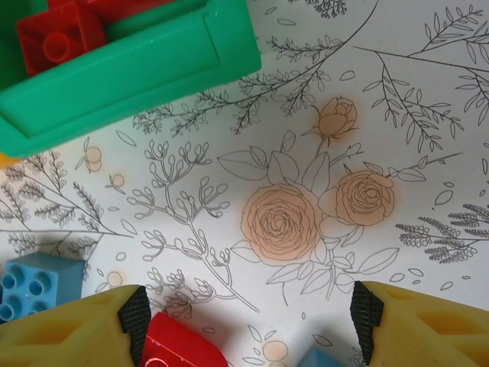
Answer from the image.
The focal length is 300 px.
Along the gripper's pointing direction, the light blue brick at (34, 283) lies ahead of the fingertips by 46 mm.
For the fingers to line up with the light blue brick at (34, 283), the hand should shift 109 mm to the left.
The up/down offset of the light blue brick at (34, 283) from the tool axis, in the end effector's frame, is 38 mm down.
